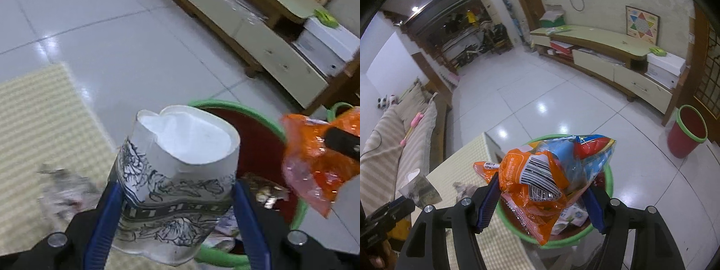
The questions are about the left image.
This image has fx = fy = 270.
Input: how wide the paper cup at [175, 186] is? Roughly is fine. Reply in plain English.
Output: 2 inches
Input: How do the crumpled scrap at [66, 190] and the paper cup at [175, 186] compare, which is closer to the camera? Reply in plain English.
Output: The paper cup is nearer.
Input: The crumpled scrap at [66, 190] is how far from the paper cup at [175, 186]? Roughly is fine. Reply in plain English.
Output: Estimated: 7 inches.
